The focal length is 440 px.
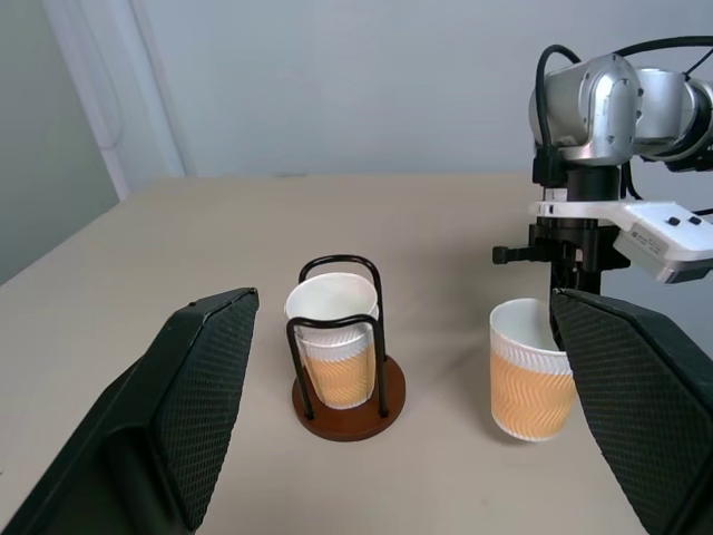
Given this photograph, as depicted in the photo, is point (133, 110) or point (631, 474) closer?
point (631, 474)

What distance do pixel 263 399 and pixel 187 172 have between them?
0.86 metres

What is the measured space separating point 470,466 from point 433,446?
3.0 cm

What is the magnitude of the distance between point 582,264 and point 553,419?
11.0 cm

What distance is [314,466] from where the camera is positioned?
328mm

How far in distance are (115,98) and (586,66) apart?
1.03 metres

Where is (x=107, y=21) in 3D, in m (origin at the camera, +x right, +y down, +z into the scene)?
(-0.503, -0.500, 0.881)

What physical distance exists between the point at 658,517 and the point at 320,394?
30.4cm

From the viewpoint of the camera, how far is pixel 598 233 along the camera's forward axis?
287 mm

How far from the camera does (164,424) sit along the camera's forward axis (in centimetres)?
6.1

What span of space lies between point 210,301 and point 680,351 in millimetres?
81

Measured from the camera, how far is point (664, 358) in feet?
0.21

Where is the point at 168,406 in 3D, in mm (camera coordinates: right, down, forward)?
(-26, 20, 62)

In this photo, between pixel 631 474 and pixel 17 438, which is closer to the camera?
pixel 631 474

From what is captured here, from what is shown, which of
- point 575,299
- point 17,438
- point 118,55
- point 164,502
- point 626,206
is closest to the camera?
point 164,502

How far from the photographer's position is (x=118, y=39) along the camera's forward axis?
0.90m

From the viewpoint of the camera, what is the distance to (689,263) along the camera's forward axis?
0.784ft

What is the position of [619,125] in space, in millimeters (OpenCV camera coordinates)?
(169, -91, 278)

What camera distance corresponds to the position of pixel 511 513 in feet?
0.94

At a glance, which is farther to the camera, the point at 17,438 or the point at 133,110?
the point at 133,110

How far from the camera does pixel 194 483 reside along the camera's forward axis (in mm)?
69

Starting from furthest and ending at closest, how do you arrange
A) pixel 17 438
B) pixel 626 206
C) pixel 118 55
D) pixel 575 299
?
pixel 118 55 → pixel 17 438 → pixel 626 206 → pixel 575 299

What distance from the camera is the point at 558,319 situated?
0.10 meters
